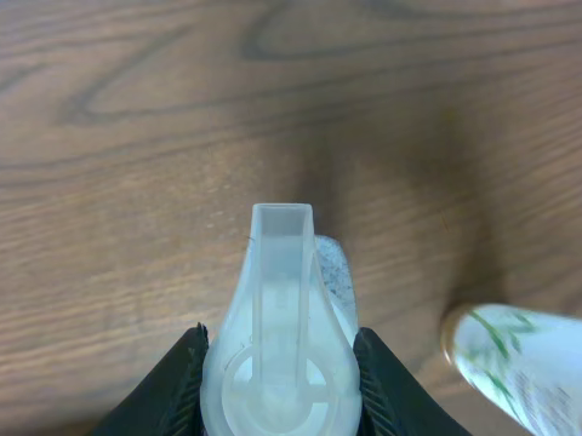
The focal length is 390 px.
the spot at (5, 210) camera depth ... 0.27 m.
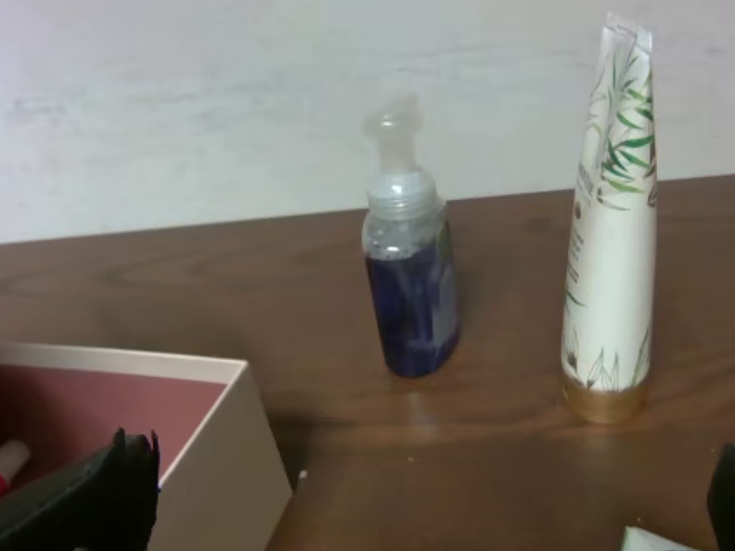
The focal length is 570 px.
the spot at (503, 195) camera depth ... 0.59 m.
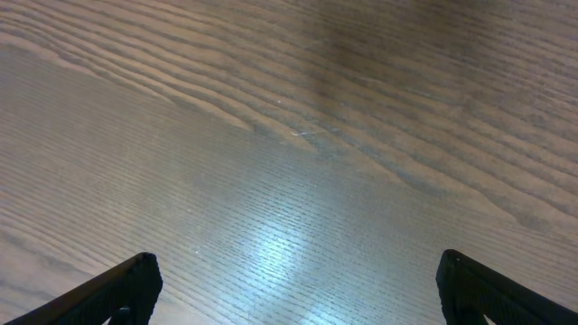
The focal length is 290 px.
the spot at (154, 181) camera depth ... 0.27 m.
